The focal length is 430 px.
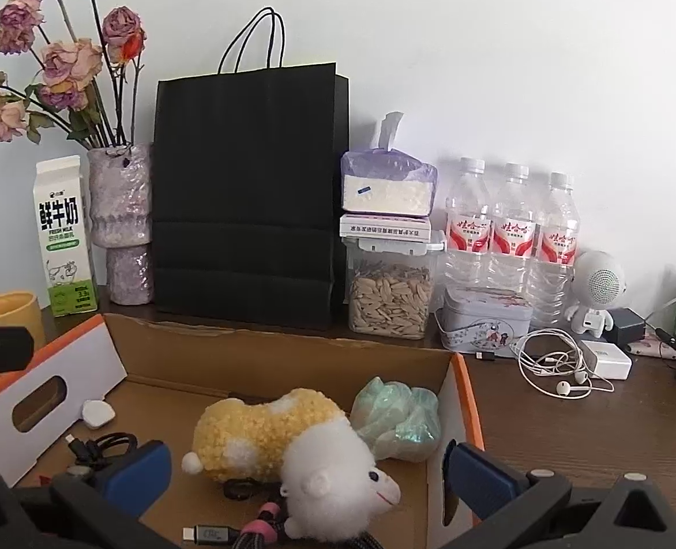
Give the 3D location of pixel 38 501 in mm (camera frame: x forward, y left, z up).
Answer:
(63, 61, -44)

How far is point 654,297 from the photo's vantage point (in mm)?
547

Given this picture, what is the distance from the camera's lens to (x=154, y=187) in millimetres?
536

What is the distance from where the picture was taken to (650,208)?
1.698 ft

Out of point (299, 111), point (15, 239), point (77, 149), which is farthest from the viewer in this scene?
point (15, 239)

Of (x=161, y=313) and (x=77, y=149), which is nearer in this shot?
(x=161, y=313)

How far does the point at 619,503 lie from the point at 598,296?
53.4cm

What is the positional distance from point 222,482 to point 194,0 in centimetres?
67.2

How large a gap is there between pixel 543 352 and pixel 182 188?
1.633ft

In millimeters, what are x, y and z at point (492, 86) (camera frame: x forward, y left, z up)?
(526, -212, 265)

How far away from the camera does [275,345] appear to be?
345 millimetres

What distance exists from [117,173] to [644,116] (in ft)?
2.479

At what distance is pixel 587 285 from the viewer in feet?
1.686

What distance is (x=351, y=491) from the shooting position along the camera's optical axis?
19.6 centimetres

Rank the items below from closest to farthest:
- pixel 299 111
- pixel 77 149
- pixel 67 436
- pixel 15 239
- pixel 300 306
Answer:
1. pixel 67 436
2. pixel 299 111
3. pixel 300 306
4. pixel 77 149
5. pixel 15 239

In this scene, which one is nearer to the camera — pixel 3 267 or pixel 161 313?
pixel 161 313

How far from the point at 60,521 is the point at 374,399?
237 mm

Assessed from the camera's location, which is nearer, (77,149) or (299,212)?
(299,212)

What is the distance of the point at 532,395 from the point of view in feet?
1.302

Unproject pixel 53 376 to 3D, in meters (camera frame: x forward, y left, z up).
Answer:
(0.290, 0.234, -0.076)

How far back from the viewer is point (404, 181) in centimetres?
45.8

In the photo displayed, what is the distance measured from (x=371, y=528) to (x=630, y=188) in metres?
0.581

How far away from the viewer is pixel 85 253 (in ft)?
1.766
